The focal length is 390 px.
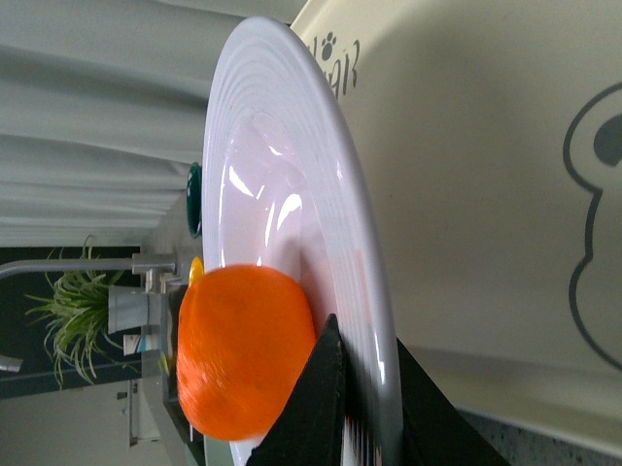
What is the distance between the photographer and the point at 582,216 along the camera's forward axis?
123mm

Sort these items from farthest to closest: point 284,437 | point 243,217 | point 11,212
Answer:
point 11,212, point 243,217, point 284,437

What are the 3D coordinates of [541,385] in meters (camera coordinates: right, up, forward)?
(0.081, -0.052, 0.134)

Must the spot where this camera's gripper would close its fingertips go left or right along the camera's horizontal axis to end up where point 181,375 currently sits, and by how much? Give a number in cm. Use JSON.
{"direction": "left", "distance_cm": 5.6}

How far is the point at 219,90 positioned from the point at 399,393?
14.8 cm

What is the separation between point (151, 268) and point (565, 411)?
822mm

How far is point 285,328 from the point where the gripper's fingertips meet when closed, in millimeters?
51

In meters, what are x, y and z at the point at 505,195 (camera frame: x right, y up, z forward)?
(0.074, 0.016, 0.147)

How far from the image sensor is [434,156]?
17.8cm

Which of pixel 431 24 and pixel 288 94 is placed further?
pixel 431 24

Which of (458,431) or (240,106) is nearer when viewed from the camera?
(458,431)

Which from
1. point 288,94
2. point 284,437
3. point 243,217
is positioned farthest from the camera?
point 243,217

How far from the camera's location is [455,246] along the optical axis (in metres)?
0.169

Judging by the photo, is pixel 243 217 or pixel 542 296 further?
pixel 243 217

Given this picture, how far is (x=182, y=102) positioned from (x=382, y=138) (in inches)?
12.34

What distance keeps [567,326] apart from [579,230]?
3.2 cm

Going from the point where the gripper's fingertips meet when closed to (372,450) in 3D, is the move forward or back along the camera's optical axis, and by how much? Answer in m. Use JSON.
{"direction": "back", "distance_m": 0.027}

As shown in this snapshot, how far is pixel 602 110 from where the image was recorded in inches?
4.65

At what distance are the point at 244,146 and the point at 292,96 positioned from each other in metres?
0.089

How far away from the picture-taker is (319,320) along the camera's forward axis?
152 millimetres

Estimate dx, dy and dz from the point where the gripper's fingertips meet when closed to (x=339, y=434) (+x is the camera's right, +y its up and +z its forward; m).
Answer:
(-0.003, -0.010, -0.037)

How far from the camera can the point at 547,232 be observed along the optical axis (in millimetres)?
133

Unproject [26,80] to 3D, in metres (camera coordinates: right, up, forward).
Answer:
(-0.268, 0.149, 0.360)

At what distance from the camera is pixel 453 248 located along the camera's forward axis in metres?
0.170

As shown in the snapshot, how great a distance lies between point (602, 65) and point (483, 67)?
0.144ft

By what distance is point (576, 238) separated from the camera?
12.5cm

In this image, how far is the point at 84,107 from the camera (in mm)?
407
